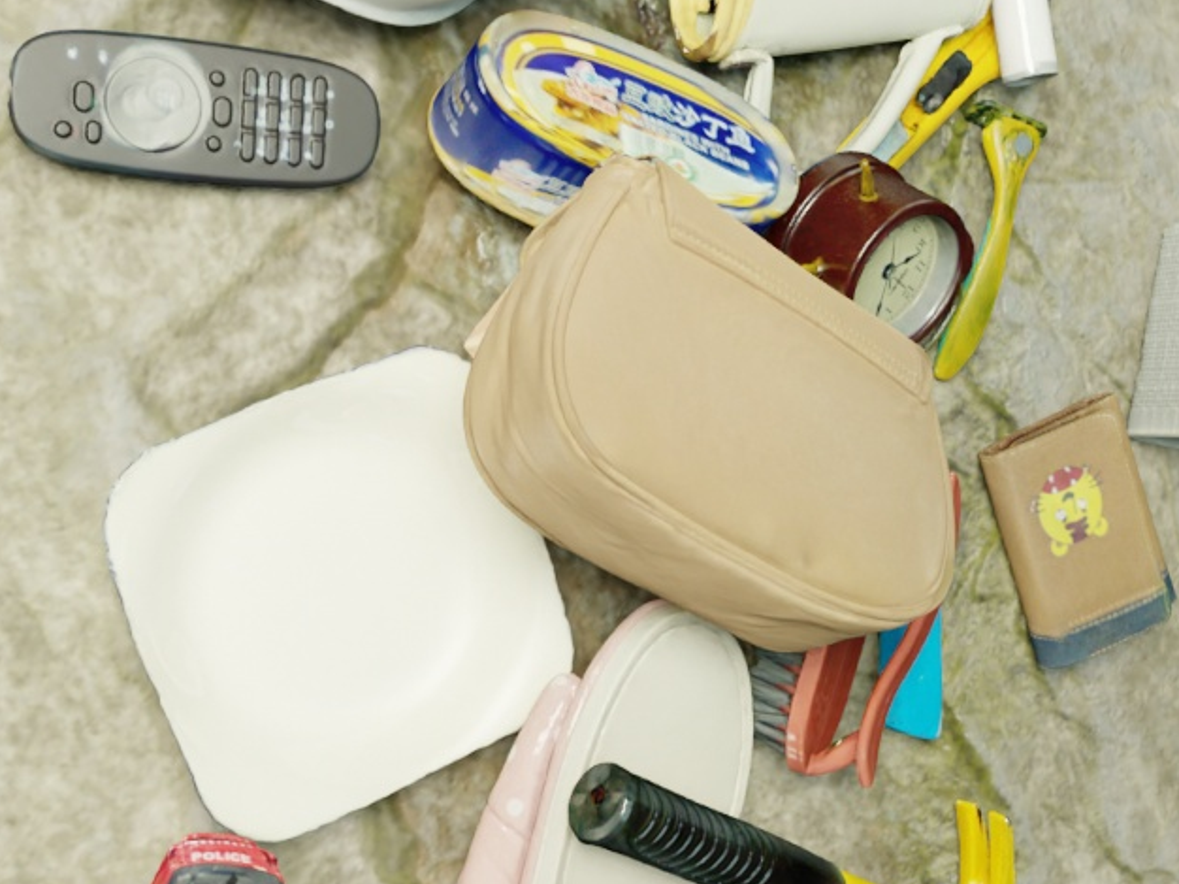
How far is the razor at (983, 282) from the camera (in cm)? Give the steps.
Edges: (988, 101), (957, 374)
True span parallel to the image plane ≈ 13.0 cm
Span in pixels = √((988 − 957)² + (374 − 101)²) = 275 px
Focal length ≈ 1730 px
Distance from the camera = focal length × true span / span in pixels = 1730 × 13.0 / 275 = 81.8 cm
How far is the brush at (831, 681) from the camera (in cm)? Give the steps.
Edges: (749, 669), (911, 669)
True span parallel to the image plane ≈ 7.1 cm
Span in pixels = 911 − 749 = 162 px
Distance from the camera = focal length × true span / span in pixels = 1730 × 7.1 / 162 = 75.8 cm
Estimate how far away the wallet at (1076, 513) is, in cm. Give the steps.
Edges: (1045, 417), (1111, 646)
True span parallel to the image plane ≈ 11.7 cm
Span in pixels = √((1111 − 1045)² + (646 − 417)²) = 238 px
Distance from the camera = focal length × true span / span in pixels = 1730 × 11.7 / 238 = 85.0 cm
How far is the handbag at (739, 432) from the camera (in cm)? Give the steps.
Edges: (508, 284), (947, 594)
True span parallel to the image plane ≈ 20.5 cm
Span in pixels = √((947 − 508)² + (594 − 284)²) = 537 px
Distance from the camera = focal length × true span / span in pixels = 1730 × 20.5 / 537 = 66.0 cm
